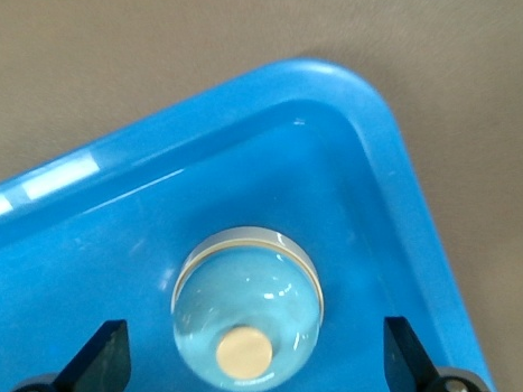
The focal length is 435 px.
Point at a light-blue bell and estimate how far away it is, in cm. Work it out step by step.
Position in the image: (247, 306)
Edges: (237, 228), (257, 391)
Apparent span = sqrt((257 - 237)**2 + (391 - 228)**2) = 164 px
True span ~ 6.4 cm
Depth = focal length * true span / apparent span = 435 * 6.4 / 164 = 17.0 cm
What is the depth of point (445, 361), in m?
0.175
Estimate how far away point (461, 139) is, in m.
0.188
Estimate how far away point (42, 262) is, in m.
0.189
